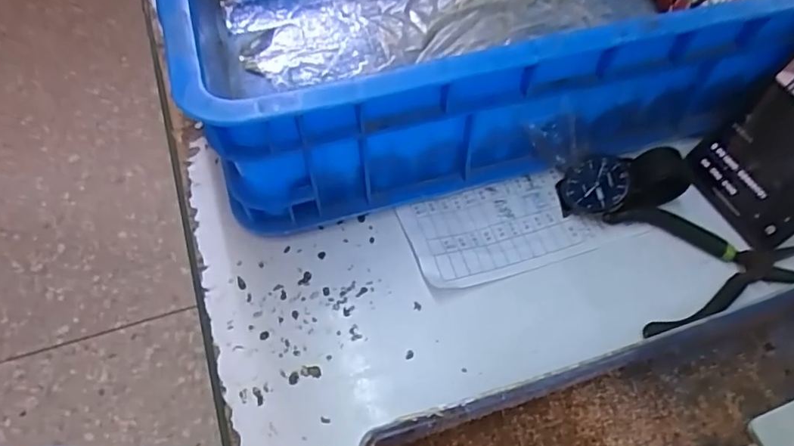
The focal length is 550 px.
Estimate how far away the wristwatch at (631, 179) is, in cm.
32.9
